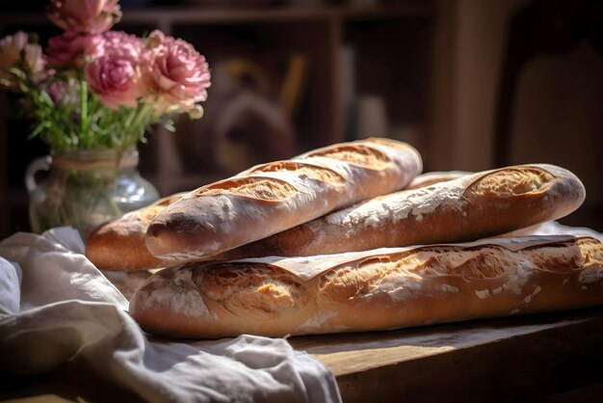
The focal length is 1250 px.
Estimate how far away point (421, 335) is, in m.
1.130
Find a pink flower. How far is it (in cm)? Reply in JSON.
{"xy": [174, 73], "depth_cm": 128.5}
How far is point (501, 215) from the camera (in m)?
1.218
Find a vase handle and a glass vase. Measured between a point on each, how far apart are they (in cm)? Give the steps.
Vase handle: pixel (36, 170), depth ≈ 142.1 cm
Glass vase: pixel (85, 189), depth ≈ 137.1 cm
Gap in the image plane ≈ 6.8 cm
Depth gap = 142.1 − 137.1 = 5.0 cm
Distance = √(gap in the image plane² + depth gap²) = √(6.8² + 5.0²) = 8.4 cm
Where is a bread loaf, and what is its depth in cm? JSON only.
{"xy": [432, 213], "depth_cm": 120.9}
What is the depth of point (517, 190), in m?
1.228
